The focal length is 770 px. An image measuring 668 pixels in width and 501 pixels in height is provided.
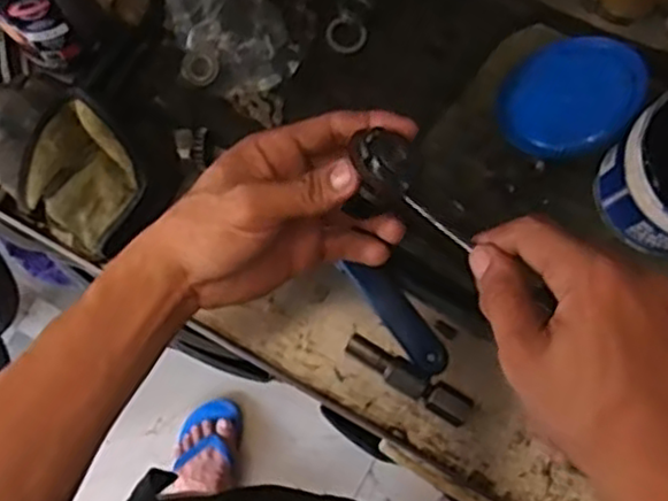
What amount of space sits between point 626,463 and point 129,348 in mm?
253

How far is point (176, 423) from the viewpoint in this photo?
1354 mm

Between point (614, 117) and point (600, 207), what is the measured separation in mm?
66

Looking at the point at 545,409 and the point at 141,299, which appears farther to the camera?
the point at 141,299

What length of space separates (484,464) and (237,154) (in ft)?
0.879

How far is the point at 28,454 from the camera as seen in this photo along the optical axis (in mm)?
383

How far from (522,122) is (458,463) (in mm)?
245

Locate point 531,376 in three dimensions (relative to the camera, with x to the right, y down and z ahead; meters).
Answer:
(0.082, 0.053, 0.318)

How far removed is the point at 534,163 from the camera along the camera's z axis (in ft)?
1.820

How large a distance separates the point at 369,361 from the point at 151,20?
29.7 centimetres

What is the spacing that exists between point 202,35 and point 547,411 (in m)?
0.354

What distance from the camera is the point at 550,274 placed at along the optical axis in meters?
0.326

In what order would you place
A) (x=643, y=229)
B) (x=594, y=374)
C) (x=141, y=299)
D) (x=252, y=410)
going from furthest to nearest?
(x=252, y=410) → (x=643, y=229) → (x=141, y=299) → (x=594, y=374)

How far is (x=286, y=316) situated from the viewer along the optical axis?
1.777 feet

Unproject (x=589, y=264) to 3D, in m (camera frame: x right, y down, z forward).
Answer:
(0.106, 0.006, 0.315)

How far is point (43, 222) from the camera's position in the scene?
559 millimetres

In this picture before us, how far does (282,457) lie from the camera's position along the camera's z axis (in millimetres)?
1315

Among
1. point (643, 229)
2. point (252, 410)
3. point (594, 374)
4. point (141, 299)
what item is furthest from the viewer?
point (252, 410)

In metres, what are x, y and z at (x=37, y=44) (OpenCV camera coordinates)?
(-0.202, -0.141, 0.534)

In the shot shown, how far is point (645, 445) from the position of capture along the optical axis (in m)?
0.286

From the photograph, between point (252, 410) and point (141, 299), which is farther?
point (252, 410)

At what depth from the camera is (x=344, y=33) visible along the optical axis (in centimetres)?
58.2

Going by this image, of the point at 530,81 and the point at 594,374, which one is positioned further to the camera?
the point at 530,81
